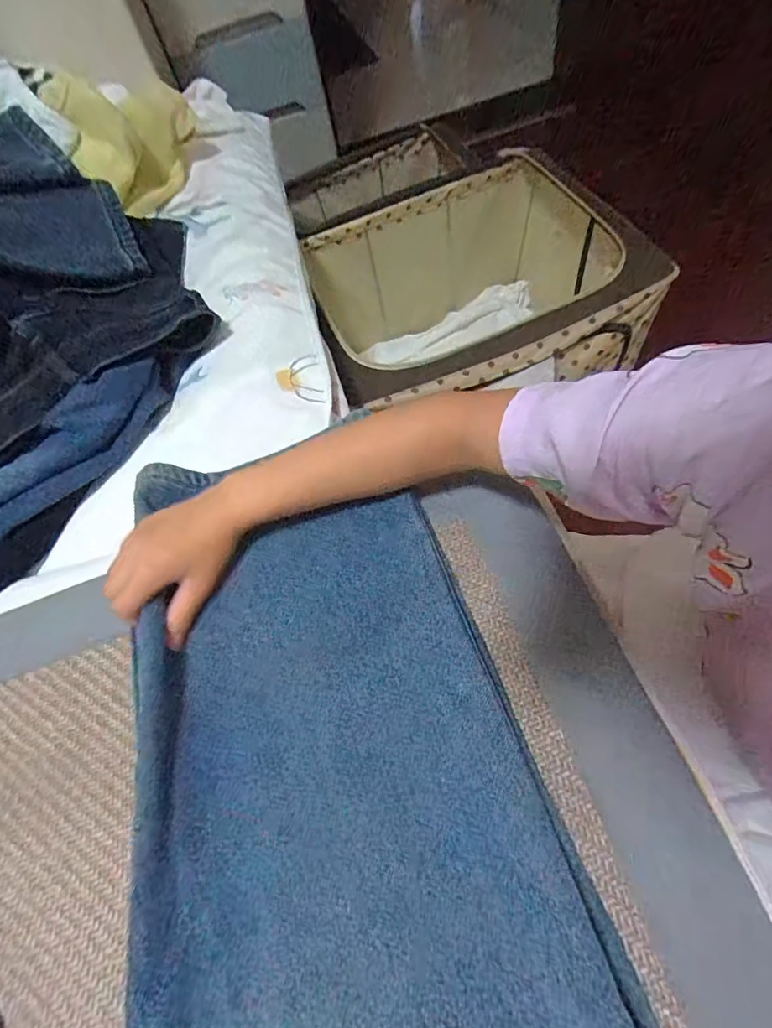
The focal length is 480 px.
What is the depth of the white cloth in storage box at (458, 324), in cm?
104.5
